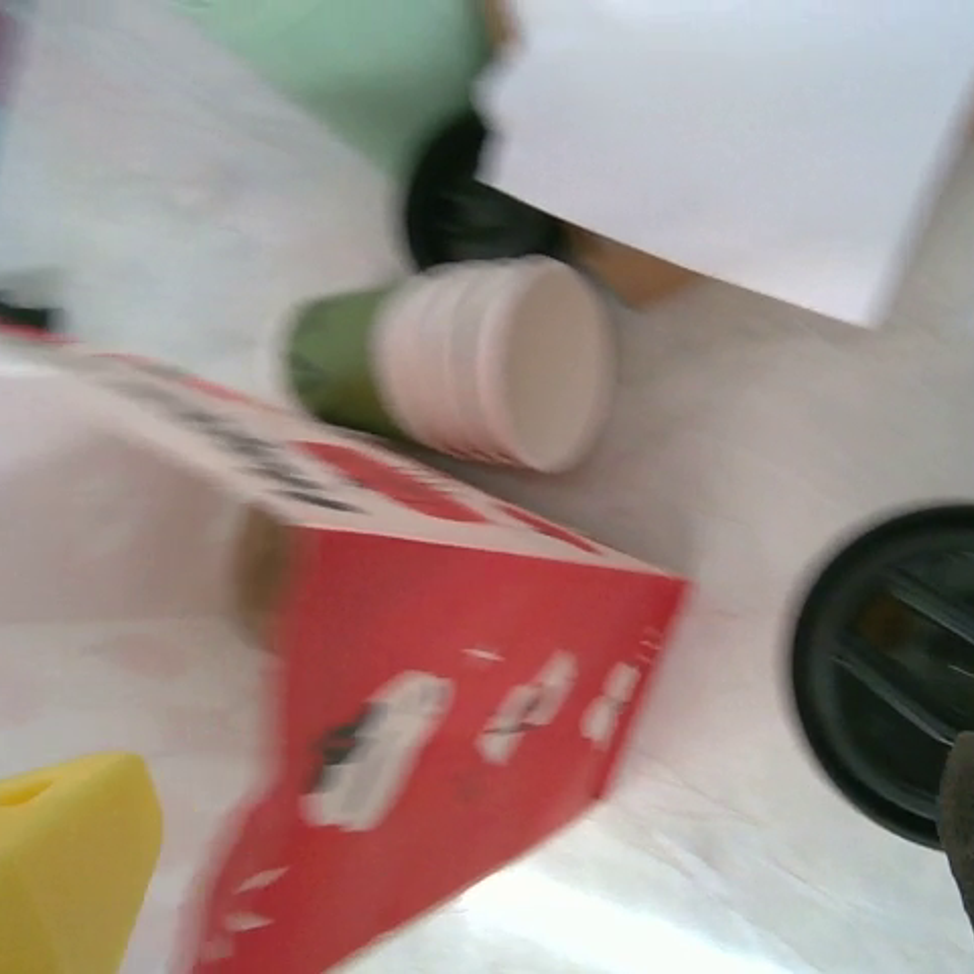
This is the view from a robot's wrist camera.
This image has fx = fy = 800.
Which arrow key, right or left, moves a cursor on this image from the pale green cup at (358, 61) toward the takeout coffee at (966, 660)? -> right
After turning the image 90 degrees counterclockwise, is the pale green cup at (358, 61) above or below the takeout coffee at (966, 660)? -> below
In a camera coordinate system whose z axis points into the scene, would the takeout coffee at (966, 660) sit at a higher z than the pale green cup at (358, 61)? -> no
